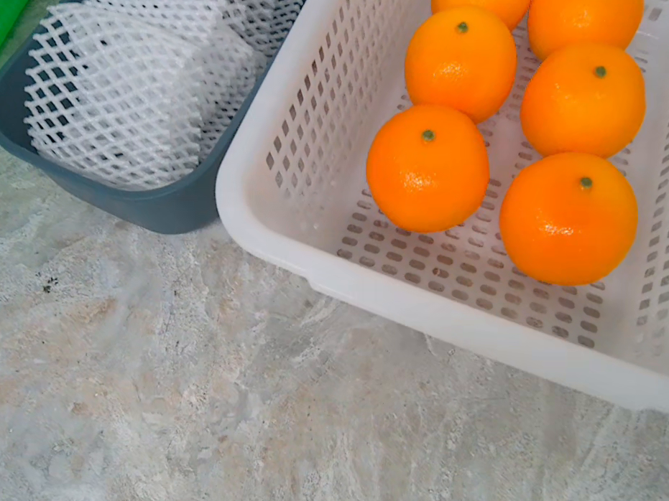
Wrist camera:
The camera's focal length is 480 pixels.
point [440, 427] camera range: 284 mm
estimated depth of point [567, 433]: 280 mm
camera-to-point [320, 405] distance: 292 mm
point [190, 385] z-depth: 301 mm
dist point [440, 427] to point [486, 470]: 33 mm
